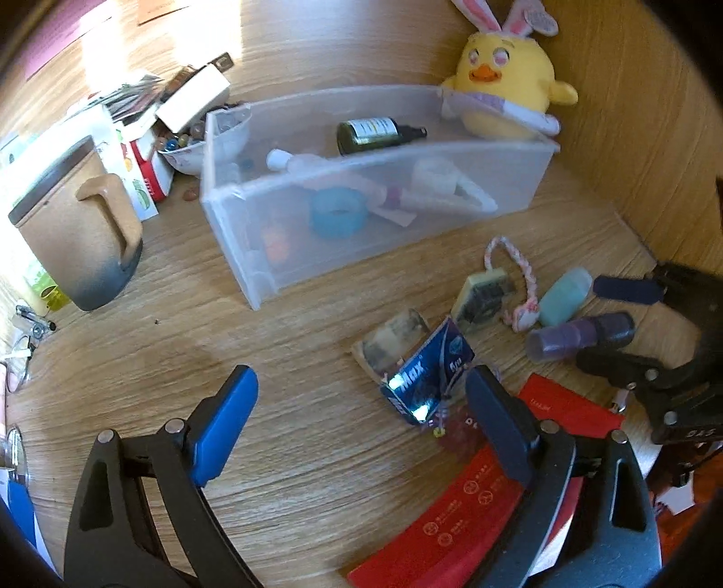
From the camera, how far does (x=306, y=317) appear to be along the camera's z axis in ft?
0.50

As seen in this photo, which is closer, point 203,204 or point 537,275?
point 203,204

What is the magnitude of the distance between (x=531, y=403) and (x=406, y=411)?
5.6 centimetres

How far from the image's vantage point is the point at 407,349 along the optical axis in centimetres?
12.8

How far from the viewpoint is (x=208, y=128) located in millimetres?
145

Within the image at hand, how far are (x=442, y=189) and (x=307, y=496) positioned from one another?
0.18 m

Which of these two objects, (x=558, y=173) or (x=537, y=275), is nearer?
(x=537, y=275)

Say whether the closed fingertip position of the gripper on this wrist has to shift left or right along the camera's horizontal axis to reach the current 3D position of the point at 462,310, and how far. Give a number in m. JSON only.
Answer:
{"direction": "right", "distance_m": 0.053}

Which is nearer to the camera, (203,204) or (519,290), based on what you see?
(203,204)

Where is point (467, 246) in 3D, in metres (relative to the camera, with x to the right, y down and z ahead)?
(0.076, -0.033, 0.188)

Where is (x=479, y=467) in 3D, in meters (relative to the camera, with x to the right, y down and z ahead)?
(0.047, 0.069, 0.087)

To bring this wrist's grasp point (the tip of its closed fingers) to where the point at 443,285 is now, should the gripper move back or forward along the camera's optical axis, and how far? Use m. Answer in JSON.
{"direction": "forward", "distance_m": 0.036}

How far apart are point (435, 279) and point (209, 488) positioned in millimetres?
174

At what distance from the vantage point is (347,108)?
0.745 feet

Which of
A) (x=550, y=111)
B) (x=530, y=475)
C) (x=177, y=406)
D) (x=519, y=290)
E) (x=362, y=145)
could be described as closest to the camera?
(x=530, y=475)

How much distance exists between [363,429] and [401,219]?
4.62 inches

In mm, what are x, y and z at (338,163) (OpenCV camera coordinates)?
(-10, -55, 110)

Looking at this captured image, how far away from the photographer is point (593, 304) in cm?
15.9

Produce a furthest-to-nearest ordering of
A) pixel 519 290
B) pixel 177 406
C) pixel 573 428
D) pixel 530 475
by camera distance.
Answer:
pixel 519 290 → pixel 177 406 → pixel 573 428 → pixel 530 475

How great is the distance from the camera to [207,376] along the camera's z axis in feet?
0.41

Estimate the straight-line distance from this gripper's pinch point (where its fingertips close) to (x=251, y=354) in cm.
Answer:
5.9

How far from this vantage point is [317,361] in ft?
0.45

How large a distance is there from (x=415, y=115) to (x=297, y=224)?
23.3 cm

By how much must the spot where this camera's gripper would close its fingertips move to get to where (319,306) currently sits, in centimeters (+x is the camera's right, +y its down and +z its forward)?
(-2.4, -2.7, 2.5)

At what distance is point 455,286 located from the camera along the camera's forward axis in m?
0.17

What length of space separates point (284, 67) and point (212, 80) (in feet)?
0.36

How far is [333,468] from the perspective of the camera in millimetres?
104
